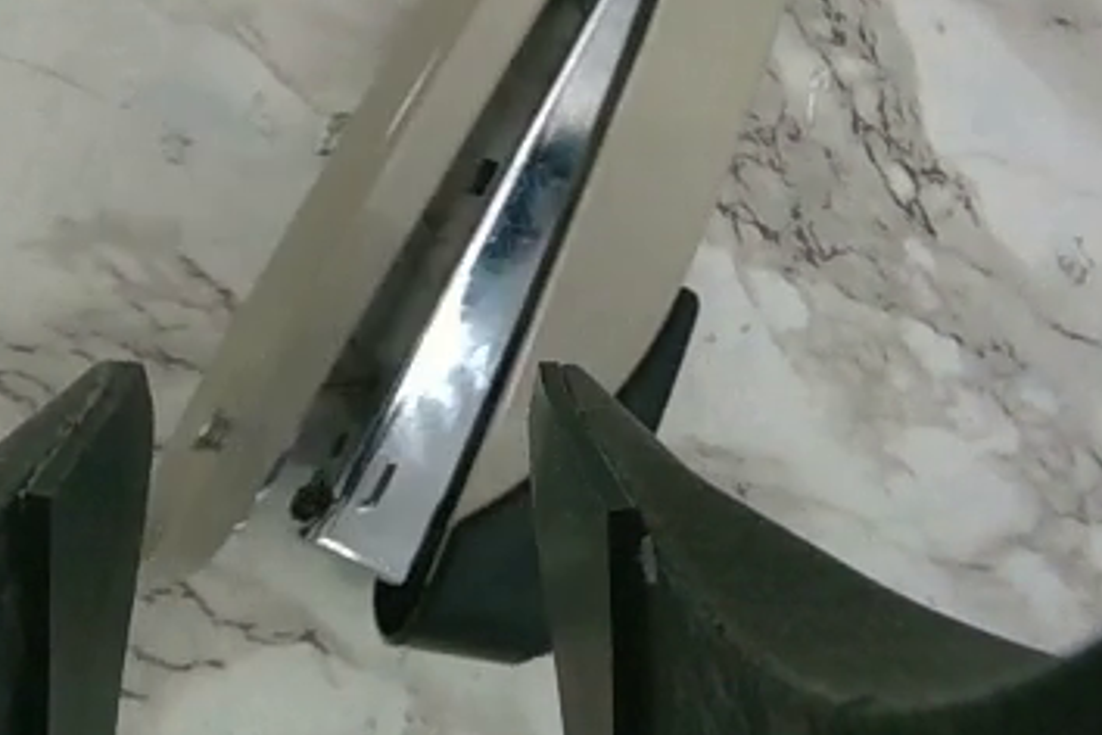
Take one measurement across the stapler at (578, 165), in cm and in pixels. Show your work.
Physical span ~ 5.1 cm
Edges: (382, 71), (701, 225)
Span in the image = sqrt((701 - 382)**2 + (225 - 71)**2) = 354 px
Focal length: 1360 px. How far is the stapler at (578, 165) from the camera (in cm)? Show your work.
Distance = focal length * physical span / span in the image = 1360 * 5.1 / 354 = 19.6 cm
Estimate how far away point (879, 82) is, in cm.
22.5
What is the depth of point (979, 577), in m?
0.238
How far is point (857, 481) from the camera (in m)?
0.232
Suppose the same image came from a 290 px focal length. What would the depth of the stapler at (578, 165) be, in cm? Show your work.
Distance = focal length * physical span / span in the image = 290 * 5.1 / 354 = 4.2 cm
